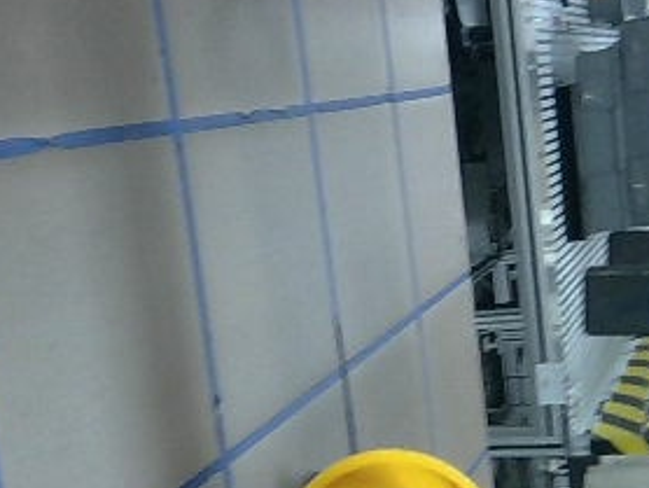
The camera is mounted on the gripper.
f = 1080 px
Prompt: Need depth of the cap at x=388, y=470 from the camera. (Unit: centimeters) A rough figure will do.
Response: 18

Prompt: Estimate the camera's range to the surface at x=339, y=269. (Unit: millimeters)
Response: 1014

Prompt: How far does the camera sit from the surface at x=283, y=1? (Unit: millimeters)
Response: 942

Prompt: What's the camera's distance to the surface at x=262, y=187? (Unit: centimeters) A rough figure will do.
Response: 87

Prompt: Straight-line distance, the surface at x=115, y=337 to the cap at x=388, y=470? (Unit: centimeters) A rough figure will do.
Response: 51

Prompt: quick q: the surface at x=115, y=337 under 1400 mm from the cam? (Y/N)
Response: Y

